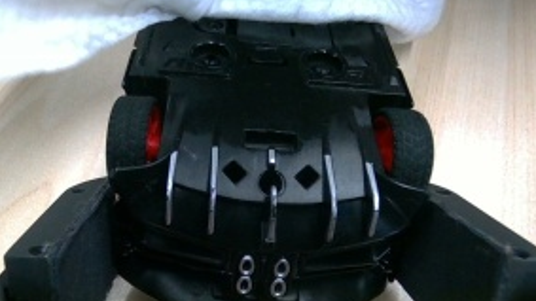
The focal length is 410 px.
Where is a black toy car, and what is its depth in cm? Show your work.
Position in the image: (269, 142)
Endpoints: (108, 171), (428, 176)
Size in pixels = √((428 − 108)² + (176 − 171)²) = 320 px
Physical size ≈ 5.9 cm
Distance from the camera = focal length × physical size ÷ size in pixels = 410 × 5.9 ÷ 320 = 7.6 cm
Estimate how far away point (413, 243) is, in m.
0.08
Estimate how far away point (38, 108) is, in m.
0.14
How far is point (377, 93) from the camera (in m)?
0.08
